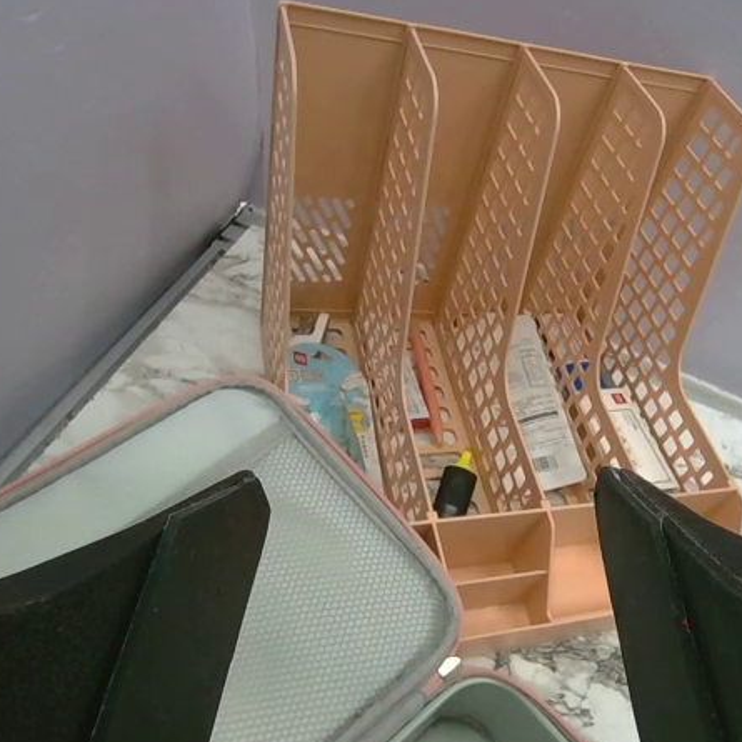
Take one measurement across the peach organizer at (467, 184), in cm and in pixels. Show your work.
Physical span ~ 40.4 cm
Edges: (492, 647), (517, 44)
Apparent span = sqrt((517 - 492)**2 + (647 - 44)**2) = 604 px
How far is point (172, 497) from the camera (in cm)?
36.6
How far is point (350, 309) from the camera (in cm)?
59.2
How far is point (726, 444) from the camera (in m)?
0.650
